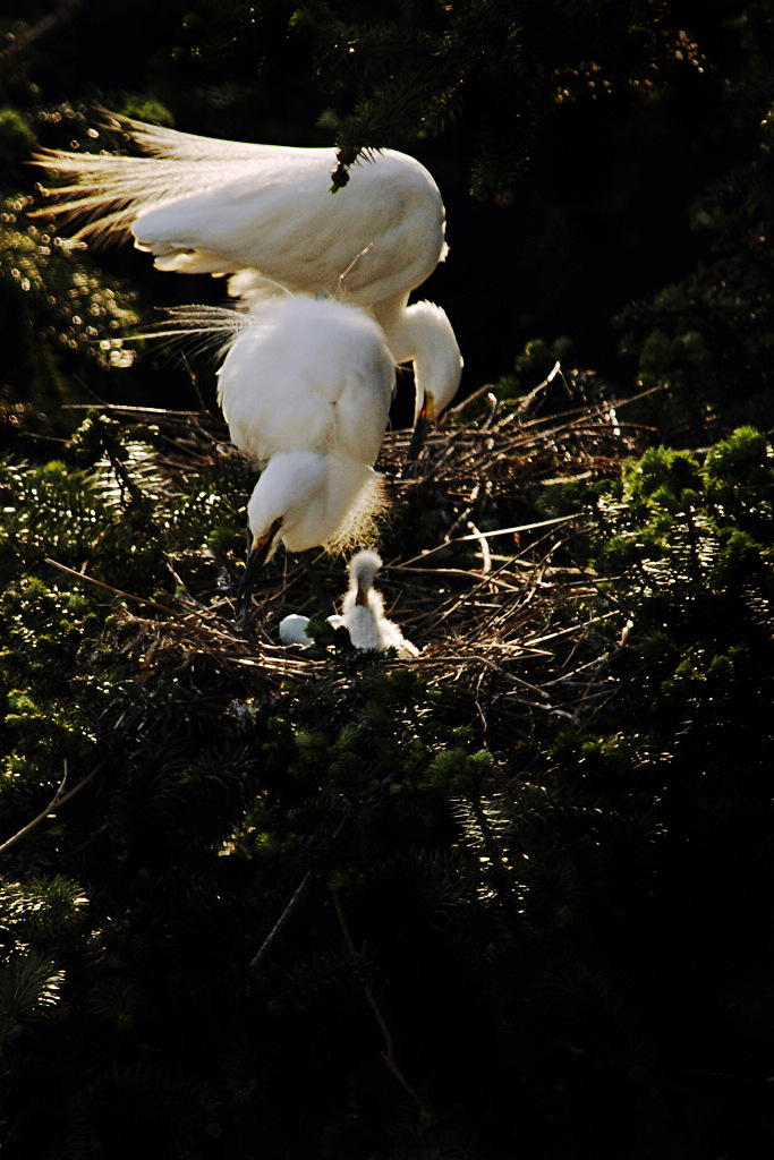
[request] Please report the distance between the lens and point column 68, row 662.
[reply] I'd estimate 139.8 centimeters.
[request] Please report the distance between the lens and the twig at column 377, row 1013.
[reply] I'd estimate 117.6 centimeters.
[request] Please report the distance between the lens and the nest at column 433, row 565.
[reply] I'd estimate 172.0 centimeters.
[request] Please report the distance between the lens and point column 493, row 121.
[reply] I'd estimate 116.8 centimeters.
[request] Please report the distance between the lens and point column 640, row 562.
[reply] I'd estimate 126.5 centimeters.
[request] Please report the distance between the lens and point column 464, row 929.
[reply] I'd estimate 119.0 centimeters.
